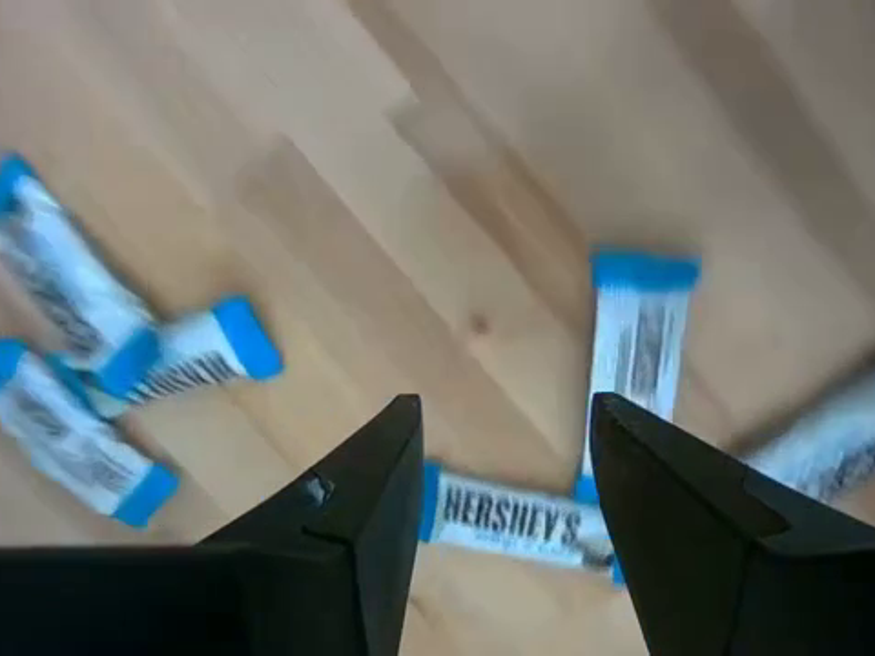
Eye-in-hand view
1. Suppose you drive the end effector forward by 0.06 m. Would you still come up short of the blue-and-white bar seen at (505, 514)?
yes
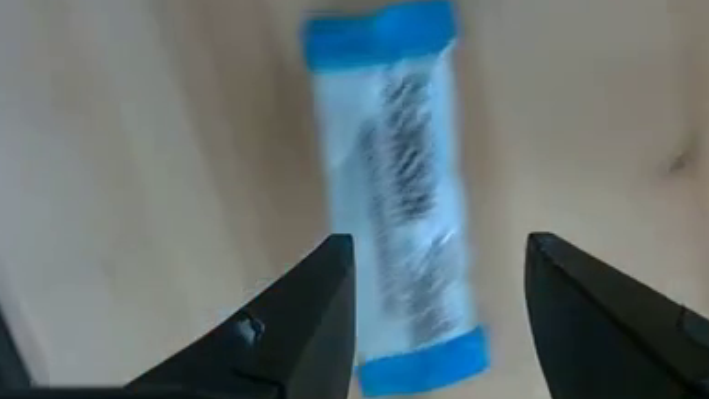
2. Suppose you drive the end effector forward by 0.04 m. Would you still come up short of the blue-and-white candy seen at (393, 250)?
no
